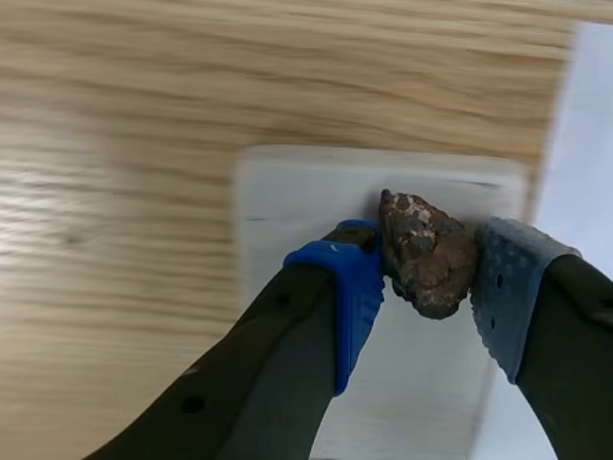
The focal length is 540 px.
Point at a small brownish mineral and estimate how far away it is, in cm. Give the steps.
Location: (430, 254)
Edge pixels: (415, 308), (432, 205)
Apparent size = sqrt((432 - 415)**2 + (308 - 205)**2) = 104 px
Physical size ~ 2.5 cm
Depth = focal length * physical size / apparent size = 540 * 2.5 / 104 = 13.0 cm
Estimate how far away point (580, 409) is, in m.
0.10
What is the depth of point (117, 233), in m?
0.13
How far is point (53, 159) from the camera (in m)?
0.12
